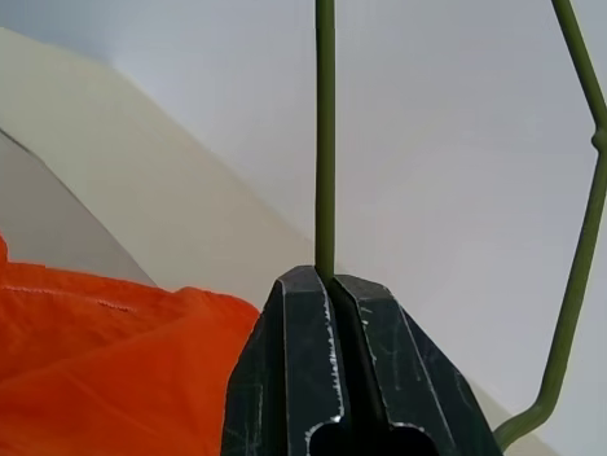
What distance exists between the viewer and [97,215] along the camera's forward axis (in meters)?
0.409

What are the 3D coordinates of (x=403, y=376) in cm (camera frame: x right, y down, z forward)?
(1.3, 1.9, 6.3)

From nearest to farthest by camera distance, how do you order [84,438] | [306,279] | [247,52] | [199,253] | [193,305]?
[306,279] → [84,438] → [193,305] → [199,253] → [247,52]

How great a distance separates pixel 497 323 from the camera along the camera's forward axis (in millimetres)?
615

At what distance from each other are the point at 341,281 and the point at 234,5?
745 millimetres

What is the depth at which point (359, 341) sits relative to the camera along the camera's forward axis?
6.9cm

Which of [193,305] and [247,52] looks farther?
[247,52]

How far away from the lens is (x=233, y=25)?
745mm

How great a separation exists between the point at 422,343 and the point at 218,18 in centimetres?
76.7

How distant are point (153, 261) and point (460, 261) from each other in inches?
15.20

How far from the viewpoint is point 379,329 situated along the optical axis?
0.070 m

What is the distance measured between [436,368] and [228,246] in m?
0.459

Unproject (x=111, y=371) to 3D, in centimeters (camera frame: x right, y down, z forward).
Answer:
(-9.1, 6.8, 23.5)

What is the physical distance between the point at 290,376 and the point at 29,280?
0.785 feet

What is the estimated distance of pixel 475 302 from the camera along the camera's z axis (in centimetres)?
62.4

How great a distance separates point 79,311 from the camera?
0.263 meters

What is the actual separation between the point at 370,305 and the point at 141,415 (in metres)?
0.190

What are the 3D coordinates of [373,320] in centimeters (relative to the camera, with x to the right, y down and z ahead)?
(1.0, 1.3, 7.1)

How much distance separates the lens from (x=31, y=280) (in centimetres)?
25.7

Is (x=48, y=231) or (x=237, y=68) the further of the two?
(x=237, y=68)

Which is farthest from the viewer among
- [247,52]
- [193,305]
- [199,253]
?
[247,52]

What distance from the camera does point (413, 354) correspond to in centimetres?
6.7

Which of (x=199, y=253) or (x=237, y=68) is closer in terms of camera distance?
(x=199, y=253)
